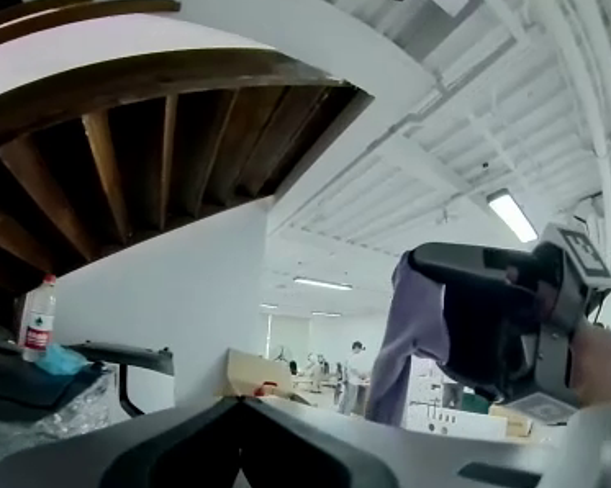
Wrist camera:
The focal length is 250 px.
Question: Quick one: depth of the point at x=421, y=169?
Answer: The point at x=421, y=169 lies at roughly 1.78 m from the camera.

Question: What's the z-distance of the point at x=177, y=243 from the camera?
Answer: The image puts the point at x=177, y=243 at a depth of 1.65 m.

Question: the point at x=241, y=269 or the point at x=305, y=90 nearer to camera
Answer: Of the two, the point at x=241, y=269 and the point at x=305, y=90, the one nearest the camera is the point at x=305, y=90.

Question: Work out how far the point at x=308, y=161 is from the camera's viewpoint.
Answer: The point at x=308, y=161 lies at roughly 1.76 m from the camera.

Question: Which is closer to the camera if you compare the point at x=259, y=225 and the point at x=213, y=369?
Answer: Looking at the point at x=259, y=225 and the point at x=213, y=369, what sits nearer the lens is the point at x=213, y=369.

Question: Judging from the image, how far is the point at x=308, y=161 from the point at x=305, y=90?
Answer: The real-world distance between the point at x=308, y=161 and the point at x=305, y=90 is approximately 0.61 m.

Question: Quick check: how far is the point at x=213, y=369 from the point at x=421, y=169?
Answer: The actual distance between the point at x=213, y=369 and the point at x=421, y=169 is close to 2.08 m.

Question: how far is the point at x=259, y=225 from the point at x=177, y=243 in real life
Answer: Measured in 3D, the distance from the point at x=177, y=243 to the point at x=259, y=225 is 0.74 m.

